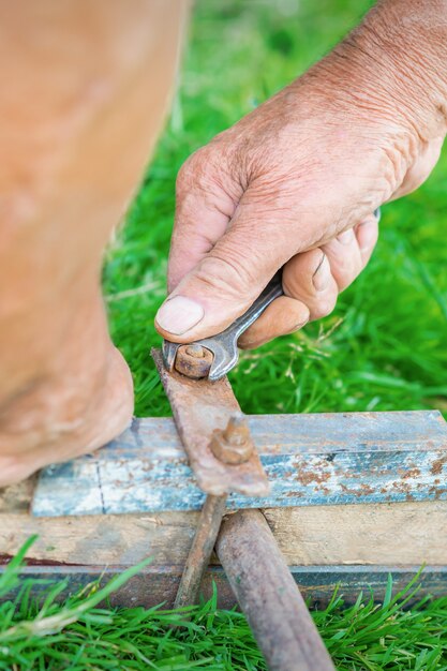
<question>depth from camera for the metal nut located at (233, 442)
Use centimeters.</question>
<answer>65.7 cm</answer>
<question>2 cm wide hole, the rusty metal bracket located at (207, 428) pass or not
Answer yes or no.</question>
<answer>no</answer>
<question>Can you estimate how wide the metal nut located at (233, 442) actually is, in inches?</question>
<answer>0.8 in</answer>
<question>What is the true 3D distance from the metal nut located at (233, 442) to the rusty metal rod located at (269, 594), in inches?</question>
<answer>3.2 in</answer>
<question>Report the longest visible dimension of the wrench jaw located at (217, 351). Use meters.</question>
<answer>0.043 m</answer>
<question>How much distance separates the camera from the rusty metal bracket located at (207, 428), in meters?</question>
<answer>0.684 m</answer>
